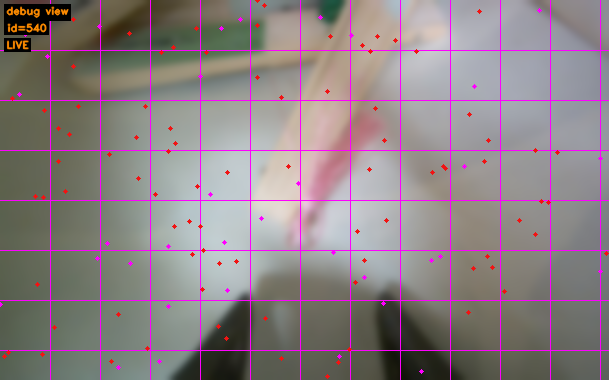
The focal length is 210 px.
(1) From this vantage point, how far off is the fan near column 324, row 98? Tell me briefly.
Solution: The depth is 103 mm.
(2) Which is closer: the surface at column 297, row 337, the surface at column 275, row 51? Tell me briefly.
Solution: The surface at column 297, row 337 is the nearer one.
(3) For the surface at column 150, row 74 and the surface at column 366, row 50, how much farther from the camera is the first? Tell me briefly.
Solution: Looks like 21 mm.
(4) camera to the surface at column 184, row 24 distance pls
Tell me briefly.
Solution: Its depth is about 135 mm.
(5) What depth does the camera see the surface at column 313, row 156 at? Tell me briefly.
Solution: Looks like 105 mm.
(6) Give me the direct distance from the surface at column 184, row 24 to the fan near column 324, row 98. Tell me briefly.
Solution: Approximately 107 mm.
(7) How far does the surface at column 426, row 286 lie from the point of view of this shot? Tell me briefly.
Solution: It's roughly 105 mm from the lens.
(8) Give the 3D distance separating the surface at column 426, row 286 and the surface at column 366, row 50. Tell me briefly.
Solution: It's about 111 mm.
